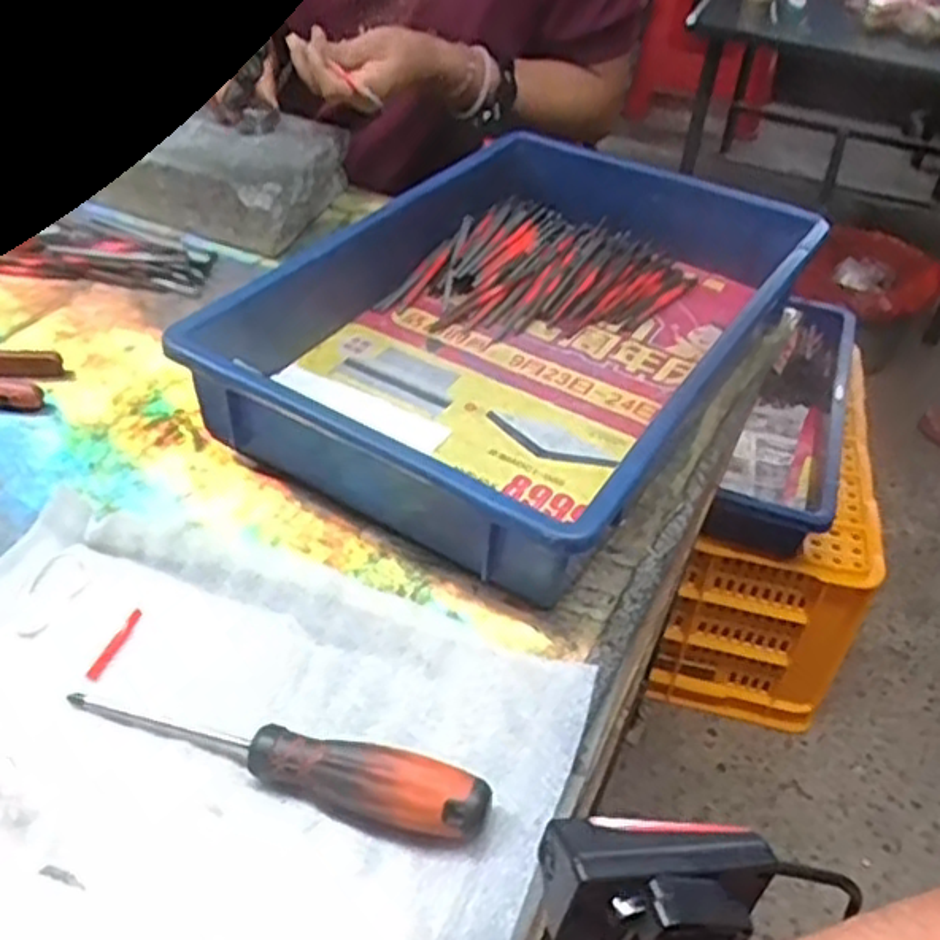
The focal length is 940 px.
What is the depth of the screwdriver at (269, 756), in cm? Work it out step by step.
Edges: (70, 703), (490, 809)
Real size across the view ~ 19.4 cm
Size in the image = sqrt((490 - 70)**2 + (809 - 703)**2) = 433 px
Depth = focal length * real size / size in the image = 940 * 19.4 / 433 = 42.1 cm
